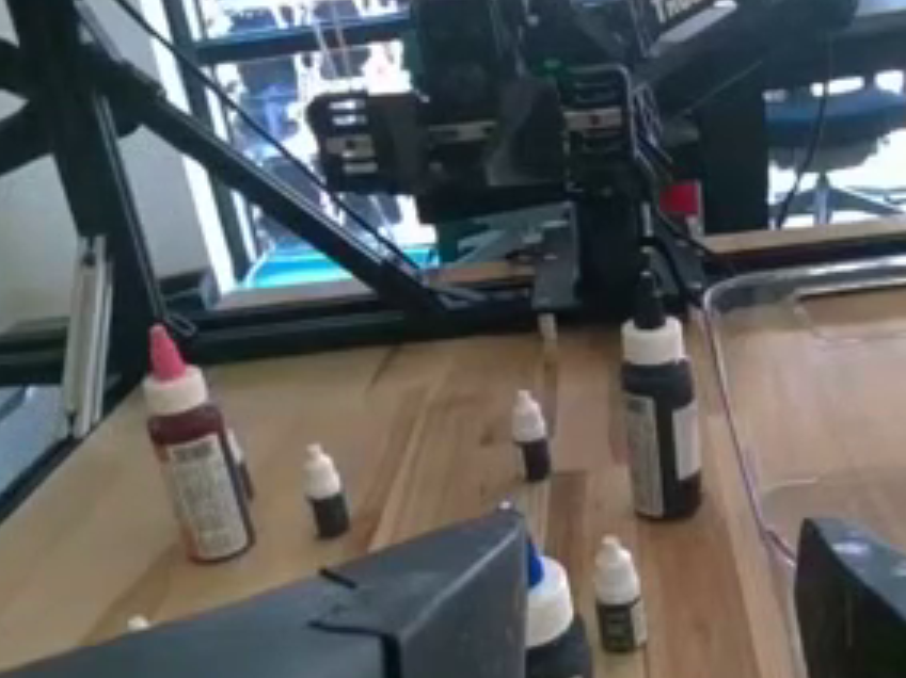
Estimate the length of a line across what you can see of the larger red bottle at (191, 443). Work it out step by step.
Physical span ≈ 11.9 cm
Edges: (154, 327), (229, 559)
Span in the image = √((229 - 154)² + (559 - 327)²) = 244 px
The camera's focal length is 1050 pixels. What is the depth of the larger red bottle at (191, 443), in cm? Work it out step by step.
Distance = focal length · physical span / span in the image = 1050 · 11.9 / 244 = 51.2 cm
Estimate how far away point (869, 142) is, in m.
2.972
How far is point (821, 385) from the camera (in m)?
0.622
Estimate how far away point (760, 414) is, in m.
0.601
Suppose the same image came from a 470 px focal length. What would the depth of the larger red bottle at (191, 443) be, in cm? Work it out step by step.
Distance = focal length · physical span / span in the image = 470 · 11.9 / 244 = 22.9 cm
